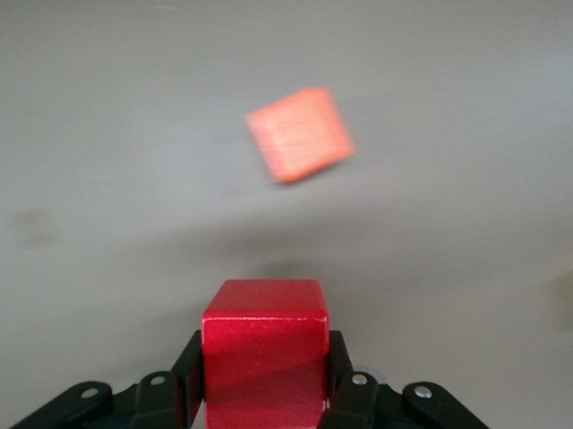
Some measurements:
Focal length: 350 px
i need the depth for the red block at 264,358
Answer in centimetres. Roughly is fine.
roughly 14 cm
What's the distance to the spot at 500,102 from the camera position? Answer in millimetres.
roughly 296 mm
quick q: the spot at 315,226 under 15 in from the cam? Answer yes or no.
yes
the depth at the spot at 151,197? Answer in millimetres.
roughly 271 mm
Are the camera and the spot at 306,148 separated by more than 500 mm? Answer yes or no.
no
